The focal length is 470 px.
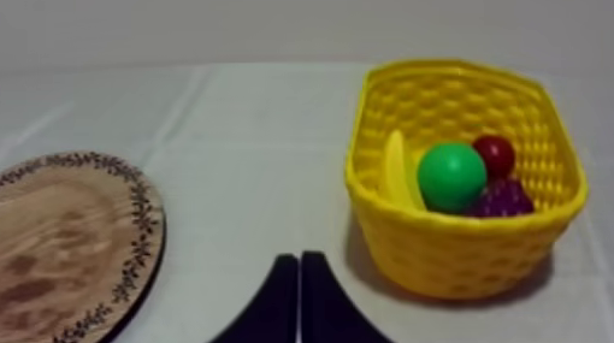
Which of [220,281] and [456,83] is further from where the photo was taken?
[456,83]

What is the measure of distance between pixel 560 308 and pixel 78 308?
1.281 ft

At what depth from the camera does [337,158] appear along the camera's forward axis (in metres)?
0.49

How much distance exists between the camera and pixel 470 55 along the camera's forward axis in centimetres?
63.2

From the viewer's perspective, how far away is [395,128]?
1.519 feet

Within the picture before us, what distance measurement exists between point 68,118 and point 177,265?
0.33m

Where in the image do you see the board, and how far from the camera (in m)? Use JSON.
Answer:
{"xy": [19, 260], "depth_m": 0.388}

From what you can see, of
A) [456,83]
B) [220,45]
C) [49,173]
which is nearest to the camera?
[456,83]

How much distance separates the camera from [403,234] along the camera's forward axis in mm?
290

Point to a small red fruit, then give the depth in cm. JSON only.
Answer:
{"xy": [494, 154], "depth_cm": 42.2}

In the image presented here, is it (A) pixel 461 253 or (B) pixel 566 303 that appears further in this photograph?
(B) pixel 566 303

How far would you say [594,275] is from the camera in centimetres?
34.6

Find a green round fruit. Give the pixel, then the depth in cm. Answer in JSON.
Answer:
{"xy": [450, 175], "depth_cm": 39.1}

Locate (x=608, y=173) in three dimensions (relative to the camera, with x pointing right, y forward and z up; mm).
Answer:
(337, 446, -4)

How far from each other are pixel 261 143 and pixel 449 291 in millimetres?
270

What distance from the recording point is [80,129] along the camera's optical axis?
1.830ft

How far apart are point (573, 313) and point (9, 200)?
574mm

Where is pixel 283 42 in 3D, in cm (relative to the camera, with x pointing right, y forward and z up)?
(-3.4, 65.2, 18.4)

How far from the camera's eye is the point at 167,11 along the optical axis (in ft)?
2.10

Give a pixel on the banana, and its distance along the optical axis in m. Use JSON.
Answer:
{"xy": [396, 169], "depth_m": 0.412}

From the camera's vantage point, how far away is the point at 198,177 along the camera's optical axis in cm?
47.4

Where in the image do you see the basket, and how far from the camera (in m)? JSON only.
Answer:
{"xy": [455, 254], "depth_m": 0.289}
